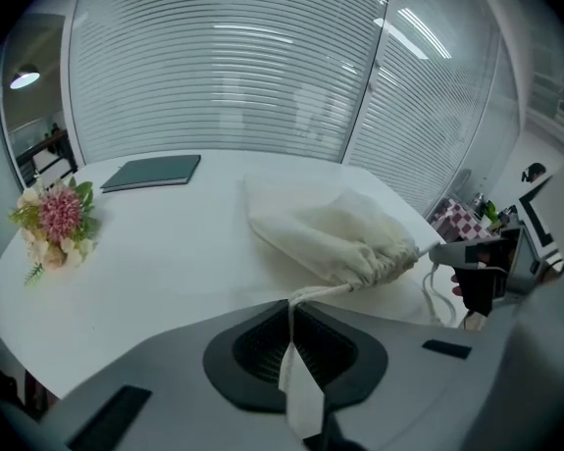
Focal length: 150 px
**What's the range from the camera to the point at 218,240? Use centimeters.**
17.9 centimeters, roughly.

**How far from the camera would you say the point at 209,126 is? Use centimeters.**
40.3 centimeters, roughly.

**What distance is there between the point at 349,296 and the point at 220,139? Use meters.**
I'd say 0.551 meters.

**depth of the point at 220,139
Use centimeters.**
Estimated at 44.0 centimeters.

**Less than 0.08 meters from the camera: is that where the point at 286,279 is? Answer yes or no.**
no

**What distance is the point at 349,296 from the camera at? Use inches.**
5.9 inches or so.

